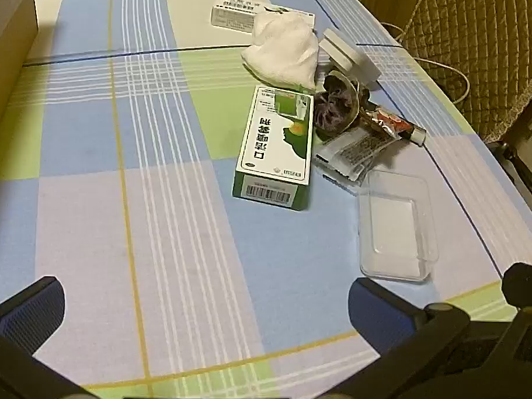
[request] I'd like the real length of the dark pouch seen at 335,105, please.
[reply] 62 millimeters
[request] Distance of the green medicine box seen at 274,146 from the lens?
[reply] 349 millimeters
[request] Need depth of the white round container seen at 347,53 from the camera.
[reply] 431 millimeters
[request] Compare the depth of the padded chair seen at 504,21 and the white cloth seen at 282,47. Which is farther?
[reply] The padded chair
